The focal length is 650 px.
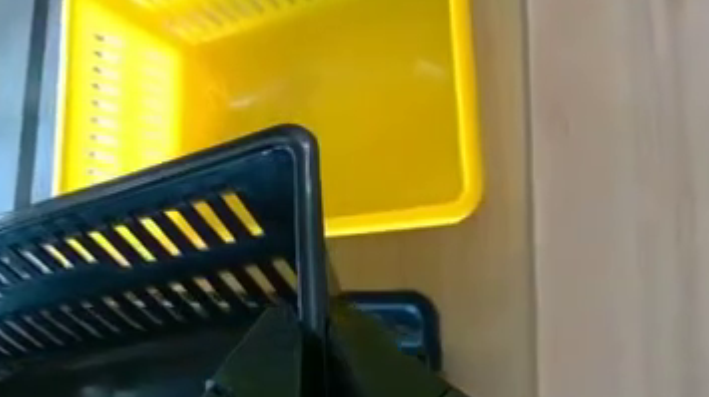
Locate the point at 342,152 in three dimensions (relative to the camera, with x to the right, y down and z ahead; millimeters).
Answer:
(-5, -17, 244)

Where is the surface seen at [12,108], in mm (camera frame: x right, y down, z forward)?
(-1046, -278, 1868)

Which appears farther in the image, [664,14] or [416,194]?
[664,14]

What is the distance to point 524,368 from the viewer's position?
20.4cm

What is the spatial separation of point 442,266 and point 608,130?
17.3cm

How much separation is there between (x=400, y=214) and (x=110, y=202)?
0.075 m

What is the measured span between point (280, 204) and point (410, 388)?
5.9 centimetres

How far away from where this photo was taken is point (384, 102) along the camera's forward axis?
239 mm

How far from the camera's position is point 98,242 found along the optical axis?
13.8 centimetres

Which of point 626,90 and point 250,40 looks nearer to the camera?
point 250,40

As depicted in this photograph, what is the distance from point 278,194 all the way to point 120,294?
2.12 inches

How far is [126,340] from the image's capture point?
6.35 inches

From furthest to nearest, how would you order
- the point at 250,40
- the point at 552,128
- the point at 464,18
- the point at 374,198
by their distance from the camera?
the point at 552,128 > the point at 250,40 > the point at 374,198 > the point at 464,18

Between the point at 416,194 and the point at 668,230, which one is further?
the point at 668,230

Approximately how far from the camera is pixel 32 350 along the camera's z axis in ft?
0.551

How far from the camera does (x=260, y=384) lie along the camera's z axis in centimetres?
7.3

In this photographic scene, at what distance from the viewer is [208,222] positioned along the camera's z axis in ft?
0.434

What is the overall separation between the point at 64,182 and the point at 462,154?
153mm

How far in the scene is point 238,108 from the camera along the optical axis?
0.269 metres

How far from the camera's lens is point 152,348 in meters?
0.160

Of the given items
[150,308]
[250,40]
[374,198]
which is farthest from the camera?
[250,40]

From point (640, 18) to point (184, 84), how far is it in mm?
236

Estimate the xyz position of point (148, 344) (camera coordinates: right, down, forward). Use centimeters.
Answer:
(-5.3, 3.8, 16.0)
